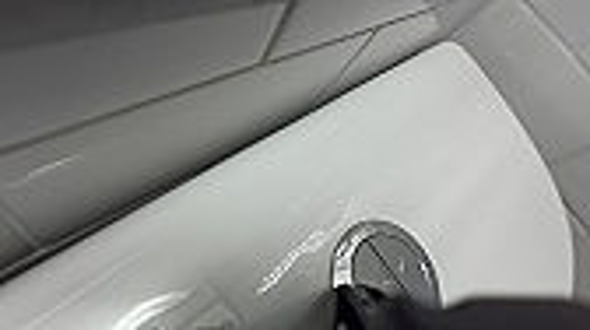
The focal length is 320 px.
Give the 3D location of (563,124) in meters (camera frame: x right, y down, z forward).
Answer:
(0.239, -0.043, 0.273)

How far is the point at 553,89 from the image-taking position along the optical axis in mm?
277

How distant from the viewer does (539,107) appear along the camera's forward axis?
28.5 cm

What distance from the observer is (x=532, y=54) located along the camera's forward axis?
11.18 inches

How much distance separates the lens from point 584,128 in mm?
263

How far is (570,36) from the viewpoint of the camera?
262 millimetres

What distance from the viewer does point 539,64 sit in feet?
0.92

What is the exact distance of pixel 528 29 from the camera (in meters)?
0.28

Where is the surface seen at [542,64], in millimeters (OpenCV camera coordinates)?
(226, -98, 280)

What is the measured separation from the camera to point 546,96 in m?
0.28
